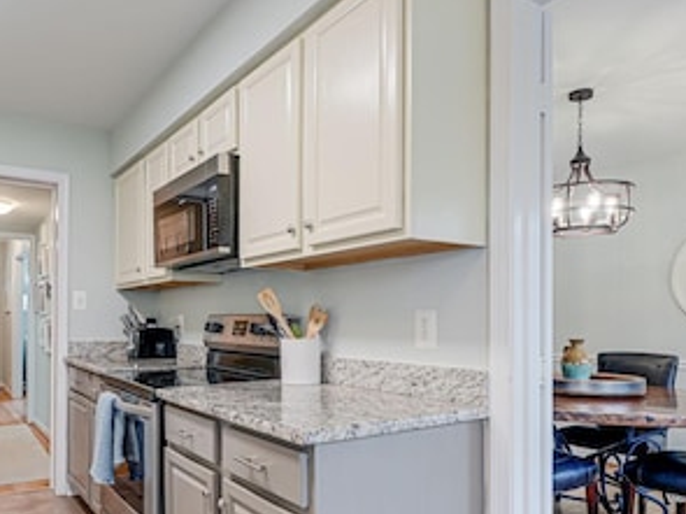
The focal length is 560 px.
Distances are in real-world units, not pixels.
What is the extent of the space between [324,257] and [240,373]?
0.91 metres

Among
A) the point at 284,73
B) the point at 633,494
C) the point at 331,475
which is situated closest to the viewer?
the point at 331,475

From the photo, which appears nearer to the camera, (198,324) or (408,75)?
(408,75)

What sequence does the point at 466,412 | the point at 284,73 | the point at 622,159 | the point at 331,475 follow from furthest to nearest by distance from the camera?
the point at 622,159 > the point at 284,73 > the point at 466,412 > the point at 331,475

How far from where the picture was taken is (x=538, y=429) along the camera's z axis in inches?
63.8

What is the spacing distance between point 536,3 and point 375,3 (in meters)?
0.45

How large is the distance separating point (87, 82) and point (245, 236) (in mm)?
1535

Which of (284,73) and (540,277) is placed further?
(284,73)

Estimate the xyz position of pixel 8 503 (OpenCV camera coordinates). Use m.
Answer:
(-2.08, 1.53, 3.03)

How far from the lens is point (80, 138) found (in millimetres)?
3645

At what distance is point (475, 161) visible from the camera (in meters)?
1.72

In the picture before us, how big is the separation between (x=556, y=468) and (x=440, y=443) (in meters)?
1.50

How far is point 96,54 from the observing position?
107 inches

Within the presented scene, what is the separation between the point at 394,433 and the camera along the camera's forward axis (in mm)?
1409

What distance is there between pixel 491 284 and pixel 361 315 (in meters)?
0.59

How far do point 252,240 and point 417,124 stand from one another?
86 centimetres

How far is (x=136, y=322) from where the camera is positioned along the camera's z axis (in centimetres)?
366

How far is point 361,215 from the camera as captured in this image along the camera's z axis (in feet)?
5.61

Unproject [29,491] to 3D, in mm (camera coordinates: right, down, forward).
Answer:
(-2087, 1555, 3269)

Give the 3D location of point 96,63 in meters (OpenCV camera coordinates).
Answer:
(-1.28, -0.97, 2.82)

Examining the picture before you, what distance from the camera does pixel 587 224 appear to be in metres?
3.55

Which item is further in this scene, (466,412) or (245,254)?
(245,254)

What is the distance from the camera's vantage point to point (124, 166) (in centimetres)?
354
